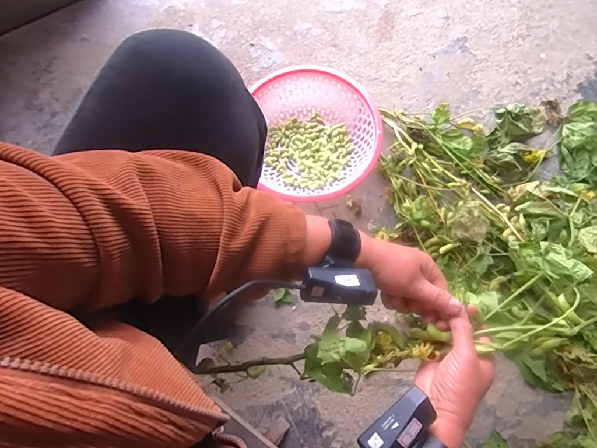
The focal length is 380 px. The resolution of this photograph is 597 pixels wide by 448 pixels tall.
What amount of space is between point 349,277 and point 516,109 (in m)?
0.65

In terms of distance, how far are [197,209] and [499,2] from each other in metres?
0.95

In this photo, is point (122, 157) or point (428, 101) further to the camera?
point (428, 101)

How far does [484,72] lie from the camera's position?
829mm

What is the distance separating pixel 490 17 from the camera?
0.86 meters

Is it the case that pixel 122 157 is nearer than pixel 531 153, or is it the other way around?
pixel 122 157

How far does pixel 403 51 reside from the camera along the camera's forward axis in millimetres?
853

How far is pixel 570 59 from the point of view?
0.82 metres

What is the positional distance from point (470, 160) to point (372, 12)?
43.1 centimetres

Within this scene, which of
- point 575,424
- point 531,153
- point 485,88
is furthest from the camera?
point 485,88

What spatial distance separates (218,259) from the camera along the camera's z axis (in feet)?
1.09

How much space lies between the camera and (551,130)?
776mm

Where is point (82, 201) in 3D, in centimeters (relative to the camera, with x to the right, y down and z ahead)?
(-13.8, -1.5, 25.8)

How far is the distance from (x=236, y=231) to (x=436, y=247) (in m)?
0.50

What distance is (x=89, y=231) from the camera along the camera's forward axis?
0.26 m

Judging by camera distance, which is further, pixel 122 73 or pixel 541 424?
pixel 541 424

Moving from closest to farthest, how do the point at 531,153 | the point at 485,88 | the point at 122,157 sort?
1. the point at 122,157
2. the point at 531,153
3. the point at 485,88

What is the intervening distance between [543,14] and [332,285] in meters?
0.94

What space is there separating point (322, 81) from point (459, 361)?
0.59 m

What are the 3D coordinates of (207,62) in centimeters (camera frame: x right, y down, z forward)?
(-8.4, -15.1, 36.2)

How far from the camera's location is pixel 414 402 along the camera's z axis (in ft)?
1.06

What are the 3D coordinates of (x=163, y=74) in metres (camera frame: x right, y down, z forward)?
(-0.120, -0.134, 0.352)

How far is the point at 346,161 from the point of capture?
77.6 cm
